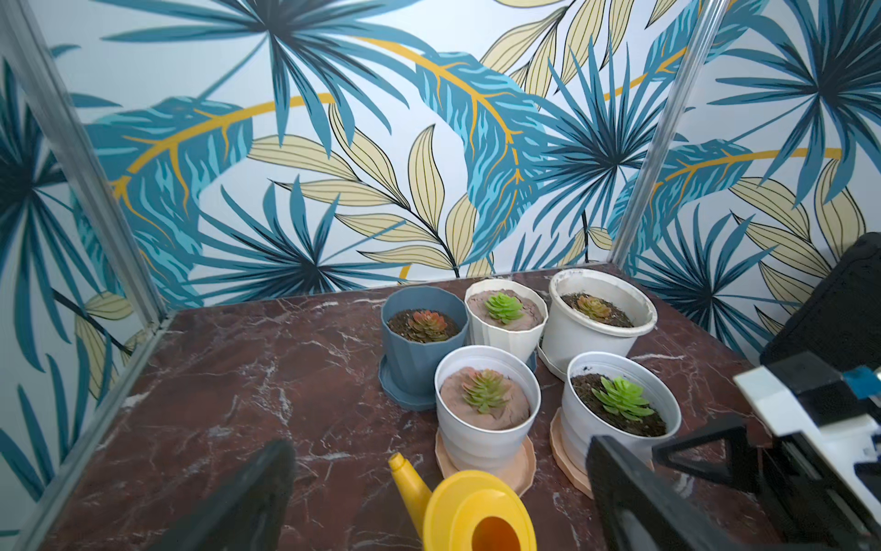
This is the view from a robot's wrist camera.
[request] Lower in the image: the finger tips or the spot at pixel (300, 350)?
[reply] In the image, the finger tips appear lower than the spot at pixel (300, 350).
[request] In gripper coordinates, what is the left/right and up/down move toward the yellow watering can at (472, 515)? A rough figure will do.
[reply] You'd move 3 cm right and 21 cm down.
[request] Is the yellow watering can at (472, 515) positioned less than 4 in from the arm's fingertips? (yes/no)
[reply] no
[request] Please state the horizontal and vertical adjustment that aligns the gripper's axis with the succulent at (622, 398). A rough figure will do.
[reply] You'd move 23 cm right and 22 cm down.
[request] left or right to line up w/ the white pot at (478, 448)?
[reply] Right, judging by the image.
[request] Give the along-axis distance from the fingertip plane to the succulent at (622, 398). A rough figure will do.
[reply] Estimated 22 cm.
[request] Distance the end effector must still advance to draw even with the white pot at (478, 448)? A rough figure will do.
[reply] Roughly 17 cm ahead of the tips.
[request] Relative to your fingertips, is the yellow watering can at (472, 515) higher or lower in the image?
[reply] The yellow watering can at (472, 515) is lower in the image.
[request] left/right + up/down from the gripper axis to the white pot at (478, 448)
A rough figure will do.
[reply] Shift 4 cm right and 23 cm down.
